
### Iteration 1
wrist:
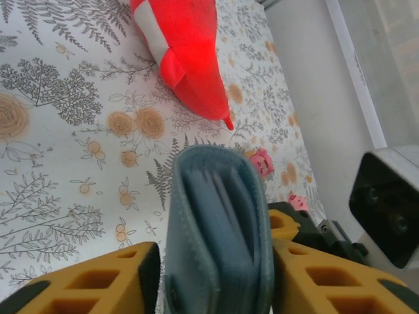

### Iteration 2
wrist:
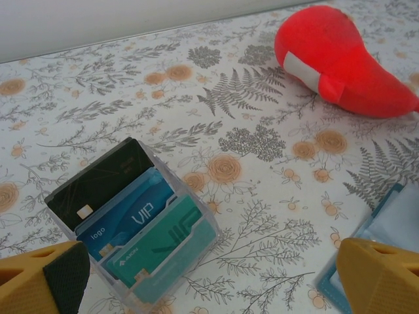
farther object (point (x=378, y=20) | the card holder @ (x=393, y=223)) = point (x=378, y=20)
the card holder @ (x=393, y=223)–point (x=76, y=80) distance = 46.5 cm
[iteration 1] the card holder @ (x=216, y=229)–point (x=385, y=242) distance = 9.3 cm
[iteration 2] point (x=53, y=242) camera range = 26.6 cm
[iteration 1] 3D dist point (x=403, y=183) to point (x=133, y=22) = 34.4 cm
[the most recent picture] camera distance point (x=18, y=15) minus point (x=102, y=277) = 23.4 cm
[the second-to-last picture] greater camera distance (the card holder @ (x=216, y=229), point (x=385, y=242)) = point (x=385, y=242)
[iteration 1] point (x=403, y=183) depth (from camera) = 10.4 cm
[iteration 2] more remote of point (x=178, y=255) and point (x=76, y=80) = point (x=76, y=80)
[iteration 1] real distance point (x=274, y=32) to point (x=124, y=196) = 70.4 cm
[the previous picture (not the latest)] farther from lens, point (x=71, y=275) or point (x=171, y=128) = point (x=171, y=128)
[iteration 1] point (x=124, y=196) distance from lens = 26.4 cm
